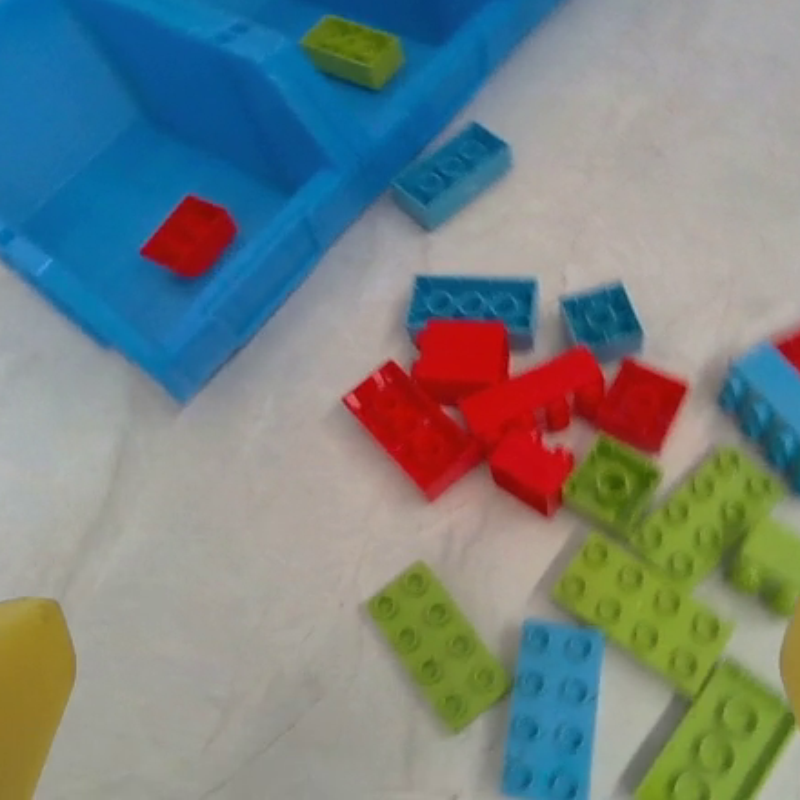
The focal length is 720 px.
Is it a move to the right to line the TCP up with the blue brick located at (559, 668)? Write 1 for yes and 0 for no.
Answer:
1
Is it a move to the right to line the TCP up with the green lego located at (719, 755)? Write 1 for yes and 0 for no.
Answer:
1
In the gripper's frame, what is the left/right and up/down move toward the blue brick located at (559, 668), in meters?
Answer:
To center the blue brick located at (559, 668) on the tool axis, the gripper moves 0.053 m right and 0.151 m down.
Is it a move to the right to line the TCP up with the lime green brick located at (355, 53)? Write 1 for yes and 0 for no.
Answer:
0
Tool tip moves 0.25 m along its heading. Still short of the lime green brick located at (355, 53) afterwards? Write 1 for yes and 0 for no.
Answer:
1
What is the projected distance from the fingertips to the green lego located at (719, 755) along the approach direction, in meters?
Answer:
Looks like 0.100 m.
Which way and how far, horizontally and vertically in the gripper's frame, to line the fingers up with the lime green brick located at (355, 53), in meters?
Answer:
The gripper should go 0.043 m left and 0.052 m up.
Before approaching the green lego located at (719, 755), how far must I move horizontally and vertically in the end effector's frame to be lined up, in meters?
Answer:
The alignment correction needed for the green lego located at (719, 755) in the tool frame is 0.108 m right and 0.167 m down.
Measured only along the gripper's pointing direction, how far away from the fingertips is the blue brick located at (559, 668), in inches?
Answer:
Something like 5.0 in.
